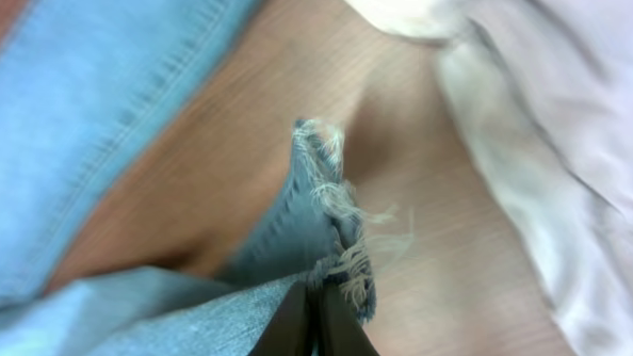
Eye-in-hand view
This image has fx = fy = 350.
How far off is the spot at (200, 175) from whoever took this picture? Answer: 0.315 meters.
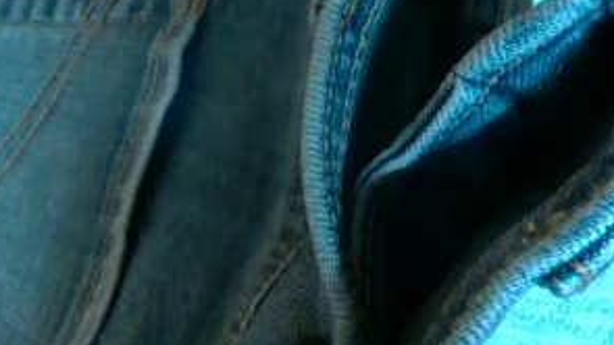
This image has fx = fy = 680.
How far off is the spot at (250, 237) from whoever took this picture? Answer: 0.245 meters.
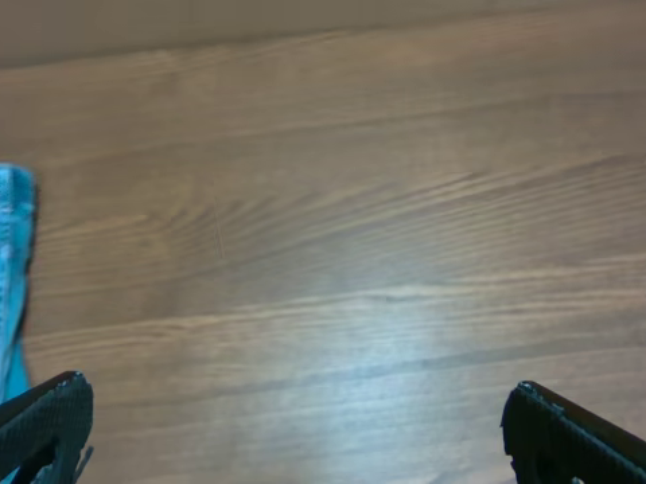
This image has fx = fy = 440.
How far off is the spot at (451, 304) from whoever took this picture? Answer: 0.422 meters.
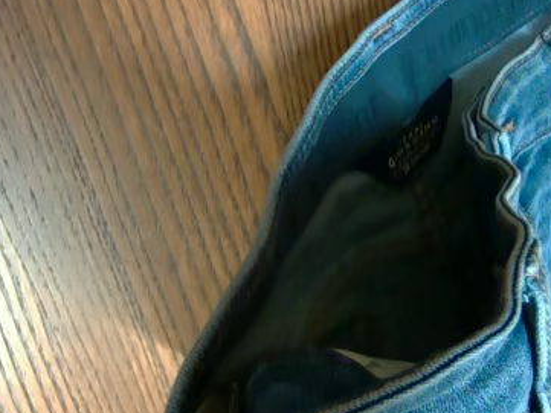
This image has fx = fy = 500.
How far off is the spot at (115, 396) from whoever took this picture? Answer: 0.215 meters.
